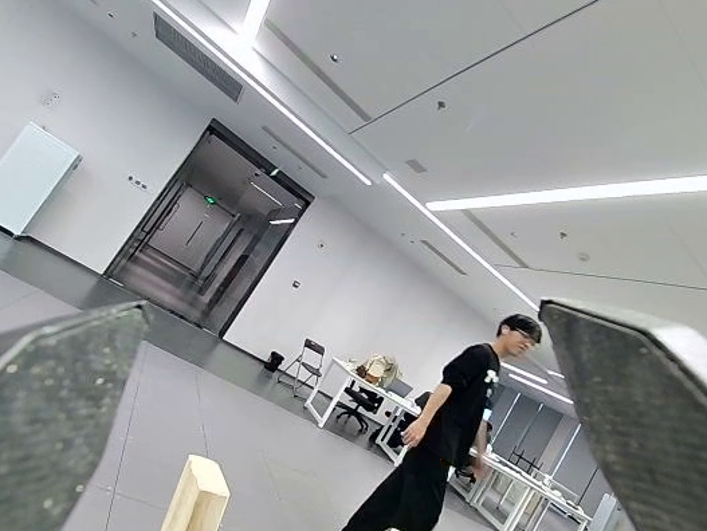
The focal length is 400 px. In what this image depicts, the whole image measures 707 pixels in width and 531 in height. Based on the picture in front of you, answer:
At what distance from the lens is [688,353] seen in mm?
56

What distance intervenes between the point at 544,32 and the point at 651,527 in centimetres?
236.4

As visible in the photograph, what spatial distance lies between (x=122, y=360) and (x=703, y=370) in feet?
0.326

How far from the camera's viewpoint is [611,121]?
2158 mm

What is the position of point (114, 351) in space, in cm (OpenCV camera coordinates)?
(-4.6, 1.7, 8.0)

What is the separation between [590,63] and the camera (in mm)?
1963

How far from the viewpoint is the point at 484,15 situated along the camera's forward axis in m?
2.049

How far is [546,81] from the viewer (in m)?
2.172

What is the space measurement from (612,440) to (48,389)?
91 mm

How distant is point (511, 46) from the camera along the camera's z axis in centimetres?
211.3

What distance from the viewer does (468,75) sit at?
242.0 centimetres

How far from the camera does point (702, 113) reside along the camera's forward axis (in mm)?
1859

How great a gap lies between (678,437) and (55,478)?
9.1 centimetres

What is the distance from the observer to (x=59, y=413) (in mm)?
63

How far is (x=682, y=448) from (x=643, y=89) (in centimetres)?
243.1

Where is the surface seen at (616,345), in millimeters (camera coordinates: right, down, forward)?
(44, 13, 65)

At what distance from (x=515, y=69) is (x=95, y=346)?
2.546 m

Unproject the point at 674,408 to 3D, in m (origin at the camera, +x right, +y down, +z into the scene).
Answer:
(0.045, 0.020, 0.054)
